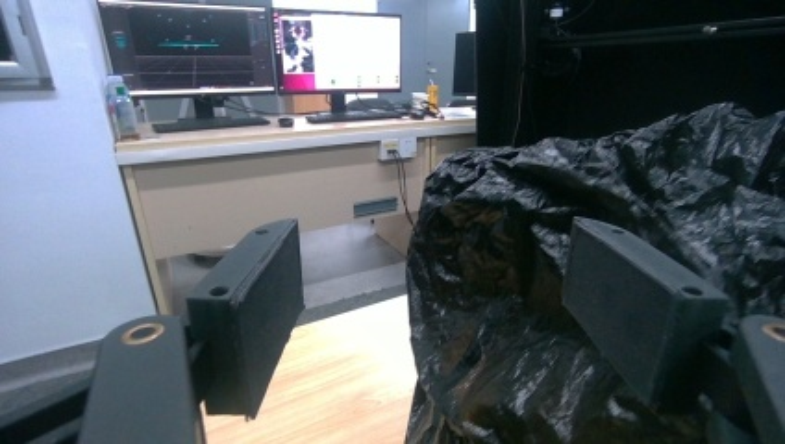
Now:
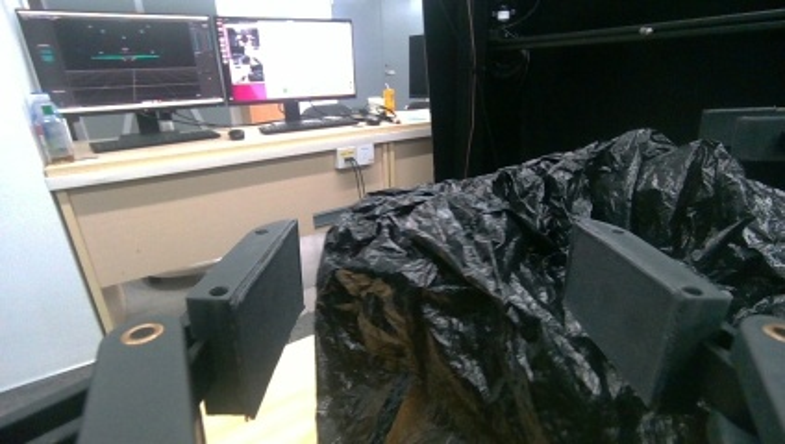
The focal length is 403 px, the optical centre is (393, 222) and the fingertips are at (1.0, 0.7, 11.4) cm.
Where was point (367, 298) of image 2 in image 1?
[472, 228]
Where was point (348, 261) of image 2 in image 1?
[453, 198]
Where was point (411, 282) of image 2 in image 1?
[524, 206]
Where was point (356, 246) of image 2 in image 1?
[457, 188]
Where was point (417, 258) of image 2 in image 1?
[526, 188]
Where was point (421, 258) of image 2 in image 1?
[530, 187]
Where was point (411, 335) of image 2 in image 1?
[519, 254]
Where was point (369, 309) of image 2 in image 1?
[473, 237]
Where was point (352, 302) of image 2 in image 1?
[452, 236]
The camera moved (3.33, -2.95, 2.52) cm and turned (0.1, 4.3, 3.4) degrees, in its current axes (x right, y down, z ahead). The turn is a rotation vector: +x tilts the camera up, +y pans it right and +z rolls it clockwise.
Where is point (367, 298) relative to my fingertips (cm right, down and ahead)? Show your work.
In image 1: (472, 228)
Lens distortion: small
Corrected for the turn = (472, 228) rotated by (-0.1, -4.3, -3.4) degrees = (441, 225)
Shift in x = 441 - 367 = 74 px
Pixels from centre = 441 - 393 = 48 px
Depth = (focal length × move right - pixels from centre × move ahead) / shift = (403 × 3.33 - 48 × 2.52) / 74 = (1341.99 - 120.96) / 74 = 1221.03 / 74 = 16.5 cm
Right of the camera = (x - centre x) × depth / focal length = (367 - 393) × 16.5 / 403 = -1.1 cm
Down from the camera = (y - centre y) × depth / focal length = (298 - 222) × 16.5 / 403 = 3.1 cm
Offset = (right, down, depth) - fingertips = (-1.1, 3.1, 16.5) - (1.0, 0.7, 11.4) = (-2.1, 2.4, 5.1) cm
Would closing now pinch that exact spot? no
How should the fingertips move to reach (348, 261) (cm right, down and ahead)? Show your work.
In image 1: (453, 198)
Lens distortion: small
Corrected for the turn = (453, 198) rotated by (-0.1, -4.3, -3.4) degrees = (421, 196)
Shift in x = 421 - 348 = 73 px
Pixels from centre = 421 - 393 = 28 px
Depth = (focal length × move right - pixels from centre × move ahead) / shift = (403 × 3.33 - 28 × 2.52) / 73 = (1341.99 - 70.56) / 73 = 1271.43 / 73 = 17.4 cm
Right of the camera = (x - centre x) × depth / focal length = (348 - 393) × 17.4 / 403 = -1.9 cm
Down from the camera = (y - centre y) × depth / focal length = (261 - 222) × 17.4 / 403 = 1.7 cm
Offset = (right, down, depth) - fingertips = (-1.9, 1.7, 17.4) - (1.0, 0.7, 11.4) = (-2.9, 1.0, 6.0) cm
Would closing now pinch that exact spot? no
